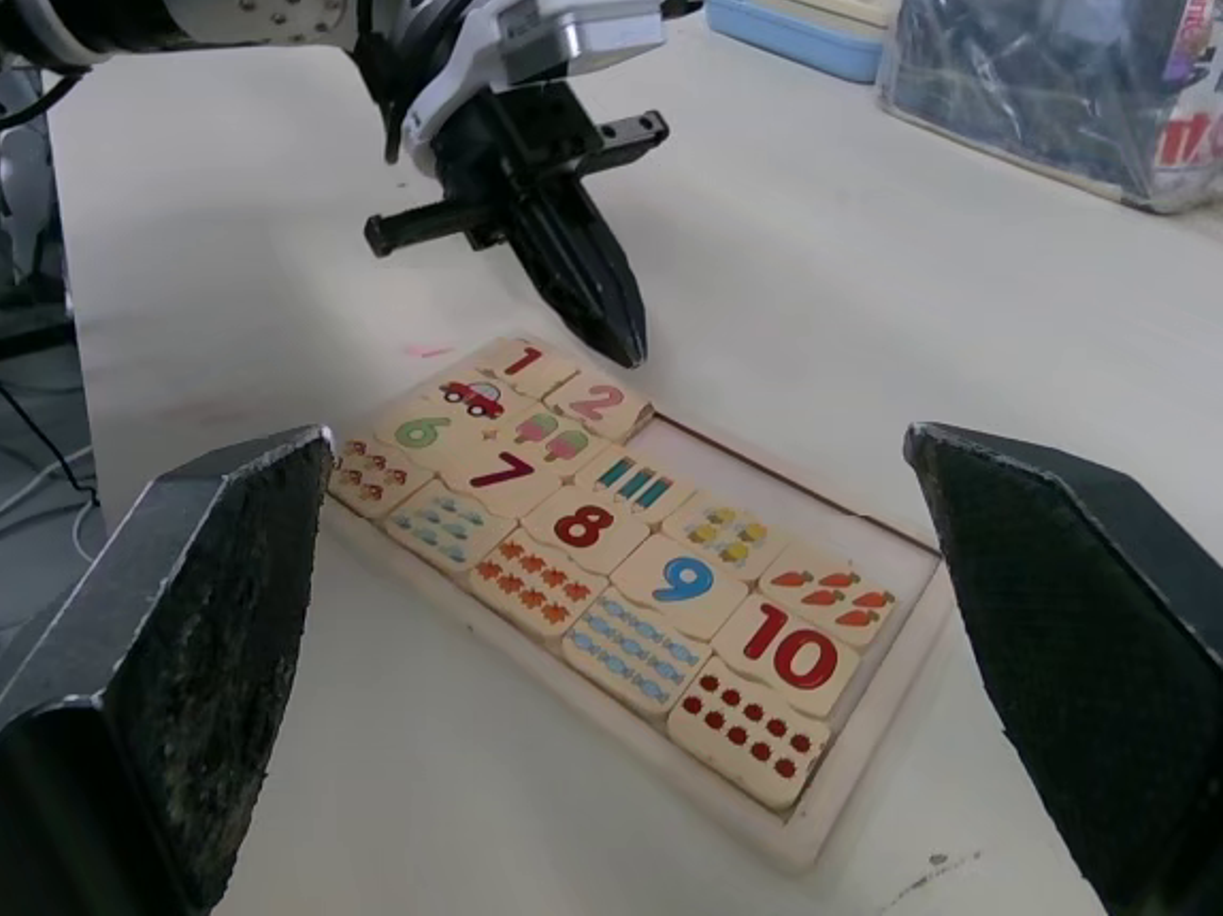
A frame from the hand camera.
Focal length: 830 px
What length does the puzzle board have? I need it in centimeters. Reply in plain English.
Looks like 19.9 cm.

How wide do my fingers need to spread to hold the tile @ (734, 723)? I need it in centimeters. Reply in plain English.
About 3.5 cm.

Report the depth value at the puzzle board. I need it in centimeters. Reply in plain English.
I'd say 23.9 cm.

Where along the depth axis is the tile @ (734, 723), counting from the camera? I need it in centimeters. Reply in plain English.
About 21.1 cm from the camera.

